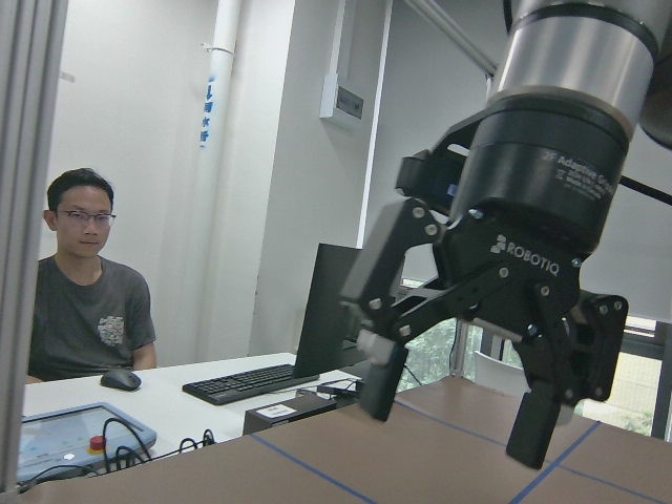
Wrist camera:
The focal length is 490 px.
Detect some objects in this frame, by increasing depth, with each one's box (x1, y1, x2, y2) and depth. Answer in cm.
blue teach pendant tablet: [17, 402, 156, 482], 88.4 cm
black box: [243, 394, 336, 435], 112.8 cm
black computer monitor: [294, 244, 365, 377], 118.4 cm
black computer mouse: [100, 369, 142, 392], 126.5 cm
black computer keyboard: [182, 364, 319, 405], 130.8 cm
white pipe: [183, 0, 240, 360], 267.8 cm

